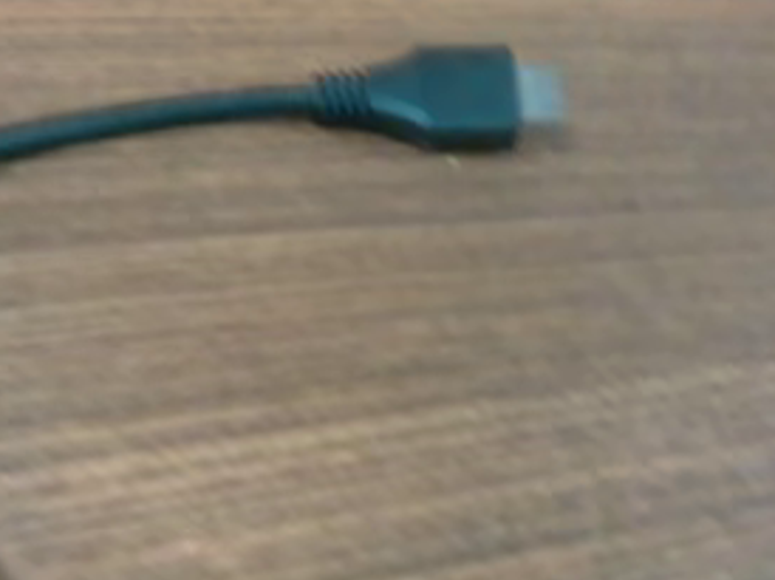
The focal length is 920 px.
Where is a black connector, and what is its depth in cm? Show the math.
Pixel: (448, 100)
Endpoints: (321, 99), (561, 99)
Size in the image = 561 - 321 = 240 px
Actual size: about 5.2 cm
Distance from the camera = focal length * actual size / size in the image = 920 * 5.2 / 240 = 19.9 cm
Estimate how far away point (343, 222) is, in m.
0.17
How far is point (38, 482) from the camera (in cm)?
12.5
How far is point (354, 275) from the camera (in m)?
0.16
